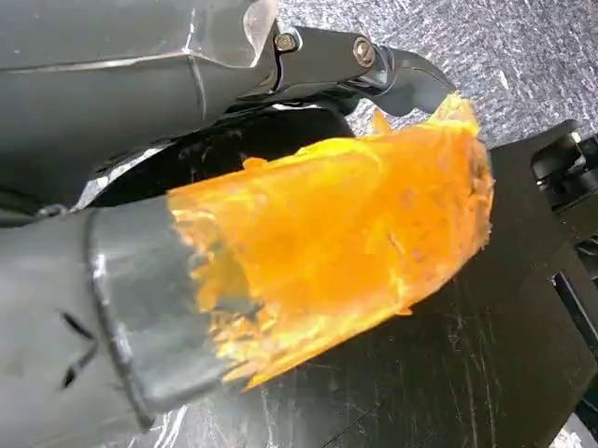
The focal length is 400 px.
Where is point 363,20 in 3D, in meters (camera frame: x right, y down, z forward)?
(0.087, -0.272, 0.526)

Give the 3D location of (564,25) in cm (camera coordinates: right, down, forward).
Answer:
(29.2, -22.0, 40.9)

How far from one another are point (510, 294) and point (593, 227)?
0.177ft

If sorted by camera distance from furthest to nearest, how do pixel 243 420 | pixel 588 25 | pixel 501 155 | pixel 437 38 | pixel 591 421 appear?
pixel 437 38 > pixel 588 25 > pixel 591 421 > pixel 501 155 > pixel 243 420

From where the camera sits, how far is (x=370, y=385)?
9.1cm

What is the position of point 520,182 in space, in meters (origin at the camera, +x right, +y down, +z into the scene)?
(0.077, -0.015, 0.132)

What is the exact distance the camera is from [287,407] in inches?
3.37

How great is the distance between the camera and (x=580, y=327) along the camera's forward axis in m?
0.121

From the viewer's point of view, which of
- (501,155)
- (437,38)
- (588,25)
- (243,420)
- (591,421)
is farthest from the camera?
(437,38)

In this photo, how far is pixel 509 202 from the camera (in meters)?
0.126

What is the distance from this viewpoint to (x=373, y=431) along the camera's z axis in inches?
3.48

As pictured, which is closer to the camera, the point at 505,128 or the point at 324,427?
the point at 324,427

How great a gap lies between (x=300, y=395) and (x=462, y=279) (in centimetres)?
5.5

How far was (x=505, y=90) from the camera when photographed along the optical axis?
17.66 inches

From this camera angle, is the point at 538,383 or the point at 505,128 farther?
the point at 505,128

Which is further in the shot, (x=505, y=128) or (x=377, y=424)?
(x=505, y=128)

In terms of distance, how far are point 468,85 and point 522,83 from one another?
2.41 inches

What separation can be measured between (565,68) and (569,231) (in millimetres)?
387

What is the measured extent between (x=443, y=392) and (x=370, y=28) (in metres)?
0.527

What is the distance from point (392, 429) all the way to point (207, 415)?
4.1 cm

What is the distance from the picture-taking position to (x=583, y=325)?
122mm

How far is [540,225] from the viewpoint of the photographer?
0.421ft

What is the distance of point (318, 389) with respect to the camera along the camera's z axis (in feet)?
0.288
